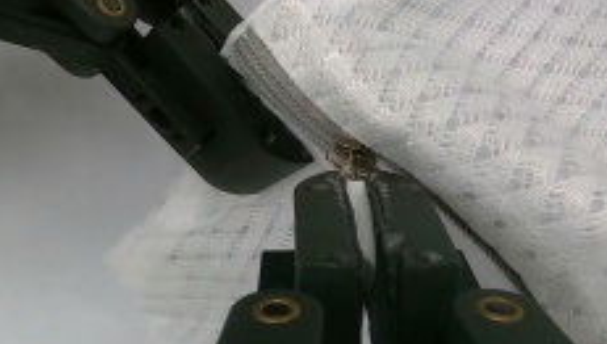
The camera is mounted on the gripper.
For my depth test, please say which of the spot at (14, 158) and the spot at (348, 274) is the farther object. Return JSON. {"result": "spot at (14, 158)"}
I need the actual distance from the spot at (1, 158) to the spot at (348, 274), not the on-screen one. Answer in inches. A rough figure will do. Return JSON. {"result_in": 7}
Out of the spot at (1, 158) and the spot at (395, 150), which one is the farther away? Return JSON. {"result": "spot at (1, 158)"}
